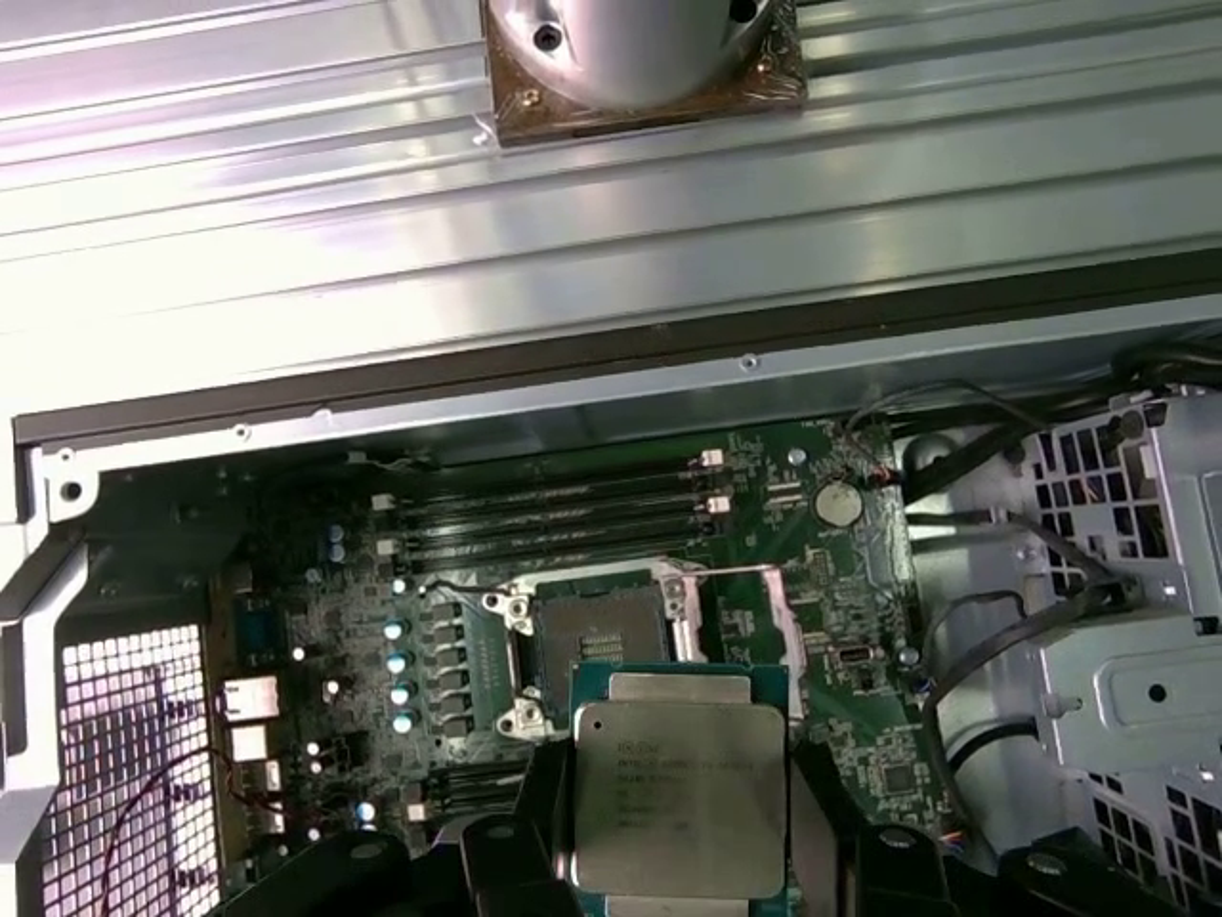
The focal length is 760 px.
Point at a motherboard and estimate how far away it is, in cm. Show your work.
Position in the image: (426, 600)
Endpoints: (245, 671), (916, 624)
Size in pixels = sqrt((916 - 245)^2 + (671 - 624)^2) = 673 px
Real size: about 29.7 cm
Depth = focal length * real size / size in pixels = 760 * 29.7 / 673 = 33.5 cm
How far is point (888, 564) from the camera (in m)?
0.338
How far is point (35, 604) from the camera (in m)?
0.217
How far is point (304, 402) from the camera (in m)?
0.203
